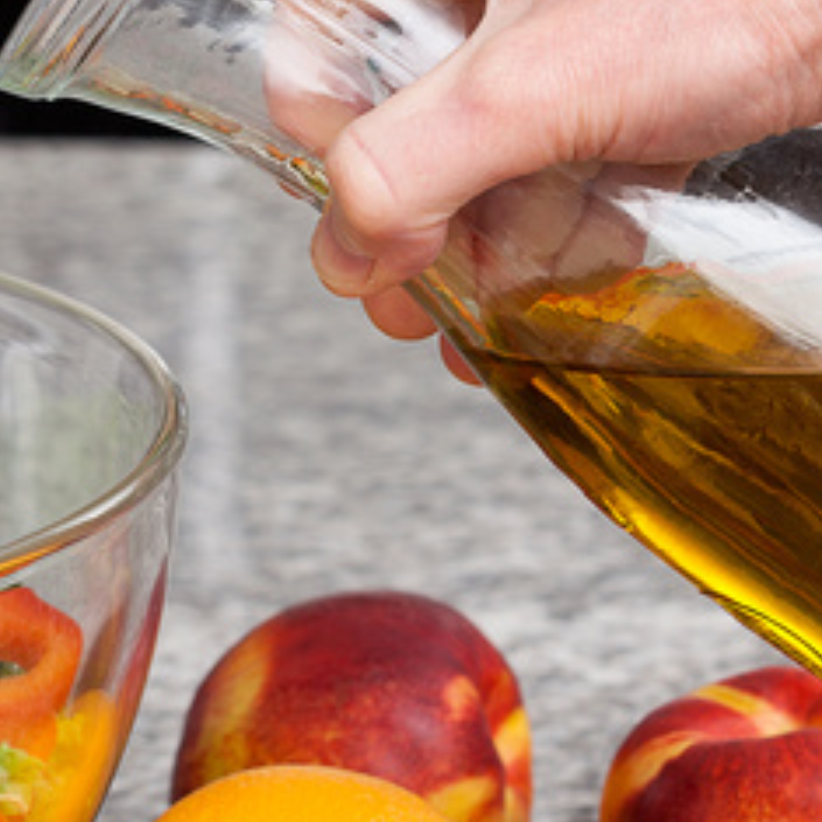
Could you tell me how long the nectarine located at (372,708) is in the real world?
Estimated 2.7in.
